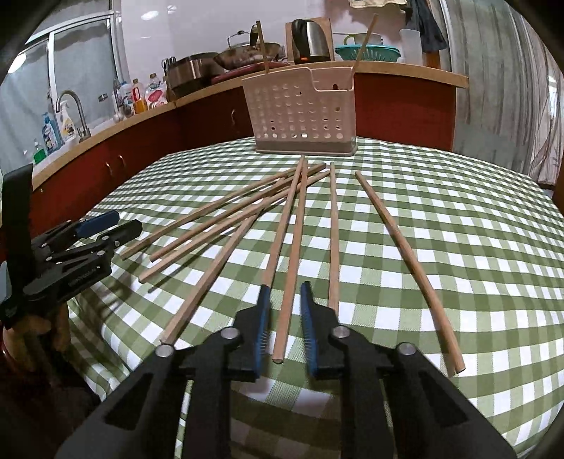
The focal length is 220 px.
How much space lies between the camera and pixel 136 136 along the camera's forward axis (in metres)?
0.65

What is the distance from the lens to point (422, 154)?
0.975 ft

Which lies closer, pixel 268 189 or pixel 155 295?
pixel 155 295

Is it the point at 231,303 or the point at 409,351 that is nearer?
the point at 409,351

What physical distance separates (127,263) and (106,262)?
6.8cm

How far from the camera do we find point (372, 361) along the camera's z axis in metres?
0.06

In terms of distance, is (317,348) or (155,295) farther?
(155,295)

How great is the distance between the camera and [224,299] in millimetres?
141

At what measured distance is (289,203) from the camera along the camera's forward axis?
0.684ft

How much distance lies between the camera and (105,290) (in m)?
0.16

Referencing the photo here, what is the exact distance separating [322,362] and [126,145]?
36.50 inches

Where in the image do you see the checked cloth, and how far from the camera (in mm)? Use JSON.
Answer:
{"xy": [458, 230], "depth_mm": 153}

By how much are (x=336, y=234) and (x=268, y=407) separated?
0.13 m

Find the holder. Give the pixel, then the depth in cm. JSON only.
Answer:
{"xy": [300, 117], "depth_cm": 29.8}

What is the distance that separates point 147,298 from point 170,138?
91.6 cm

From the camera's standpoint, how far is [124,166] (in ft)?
2.08

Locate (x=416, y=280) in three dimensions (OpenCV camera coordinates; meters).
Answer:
(0.089, 0.029, 0.123)

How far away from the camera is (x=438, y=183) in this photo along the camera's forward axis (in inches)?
8.64

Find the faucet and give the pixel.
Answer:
(80, 113)

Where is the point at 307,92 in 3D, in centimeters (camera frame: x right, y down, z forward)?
(3.5, -21.1, 26.3)
